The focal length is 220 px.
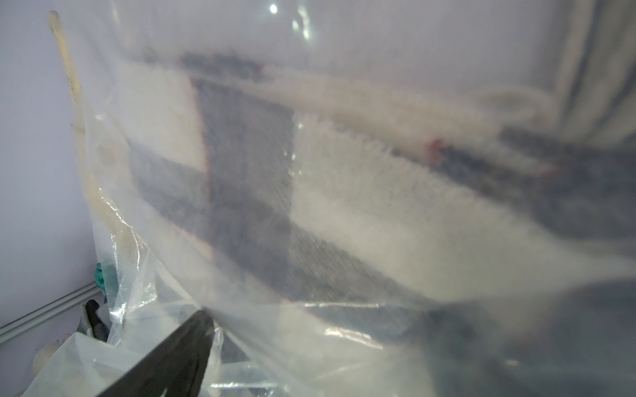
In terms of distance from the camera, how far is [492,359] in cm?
7.3

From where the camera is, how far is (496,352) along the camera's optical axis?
0.239 ft

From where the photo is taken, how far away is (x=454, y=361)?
7.4 cm

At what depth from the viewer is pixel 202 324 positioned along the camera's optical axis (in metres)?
0.089

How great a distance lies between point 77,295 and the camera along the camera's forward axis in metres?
0.623

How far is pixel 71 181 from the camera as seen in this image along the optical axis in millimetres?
384

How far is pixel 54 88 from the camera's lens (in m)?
0.285

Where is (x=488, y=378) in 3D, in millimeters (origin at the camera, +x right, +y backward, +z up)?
(47, -60, -46)

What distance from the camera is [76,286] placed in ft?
1.946

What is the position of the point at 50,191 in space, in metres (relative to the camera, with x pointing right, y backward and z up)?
(-0.444, -0.373, 0.007)

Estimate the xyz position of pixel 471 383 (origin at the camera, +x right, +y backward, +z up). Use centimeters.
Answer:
(4.7, -6.6, -5.2)

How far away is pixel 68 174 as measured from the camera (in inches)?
14.71
